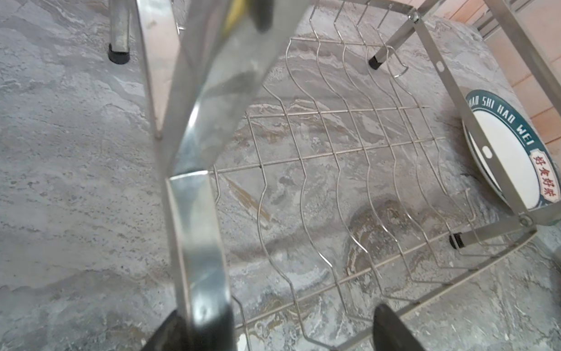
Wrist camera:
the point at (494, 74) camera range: 570 mm
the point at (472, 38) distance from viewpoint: 589 mm
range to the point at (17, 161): 197 mm
